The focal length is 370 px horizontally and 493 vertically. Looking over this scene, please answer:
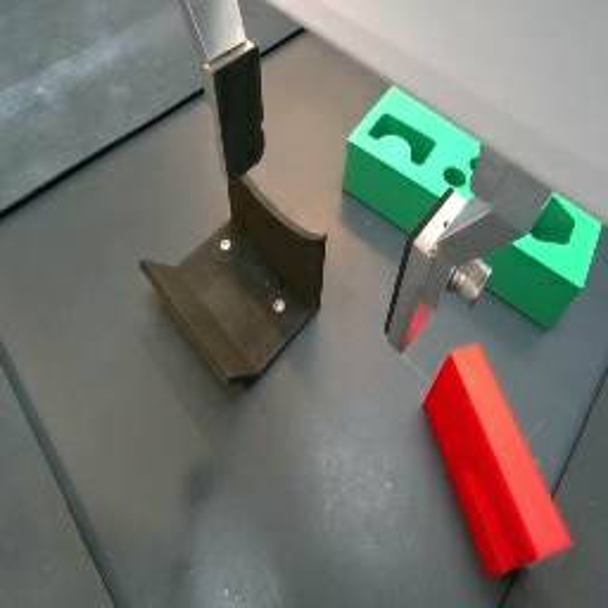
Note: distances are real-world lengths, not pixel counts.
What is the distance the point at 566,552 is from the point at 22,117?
0.557 m

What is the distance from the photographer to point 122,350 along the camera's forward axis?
32.1 centimetres

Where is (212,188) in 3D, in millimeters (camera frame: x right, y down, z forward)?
(-94, -96, 410)

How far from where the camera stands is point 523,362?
0.324 metres

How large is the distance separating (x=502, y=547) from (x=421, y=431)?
0.080m

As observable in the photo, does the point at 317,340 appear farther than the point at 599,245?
No

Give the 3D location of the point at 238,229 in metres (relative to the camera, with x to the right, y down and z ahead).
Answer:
(-0.059, -0.057, 0.376)

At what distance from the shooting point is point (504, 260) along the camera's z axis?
32.9 cm

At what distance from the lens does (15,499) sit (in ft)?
0.786

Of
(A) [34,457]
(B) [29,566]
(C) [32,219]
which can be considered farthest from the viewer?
(C) [32,219]

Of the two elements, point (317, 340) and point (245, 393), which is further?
point (317, 340)

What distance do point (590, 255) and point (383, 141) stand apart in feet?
0.646

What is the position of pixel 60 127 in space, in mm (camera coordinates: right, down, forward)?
(-261, -146, 404)

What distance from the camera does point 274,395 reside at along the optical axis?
1.004ft

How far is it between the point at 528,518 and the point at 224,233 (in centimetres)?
29.9

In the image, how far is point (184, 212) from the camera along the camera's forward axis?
0.394 m

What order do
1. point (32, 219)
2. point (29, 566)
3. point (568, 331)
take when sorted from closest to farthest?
point (29, 566), point (568, 331), point (32, 219)

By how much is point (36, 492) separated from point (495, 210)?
0.299 m

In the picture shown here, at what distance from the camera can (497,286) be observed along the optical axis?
13.67 inches

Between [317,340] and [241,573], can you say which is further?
[317,340]

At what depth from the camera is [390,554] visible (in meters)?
0.255

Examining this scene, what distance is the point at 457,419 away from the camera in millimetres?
257

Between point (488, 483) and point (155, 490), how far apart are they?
22.9 centimetres
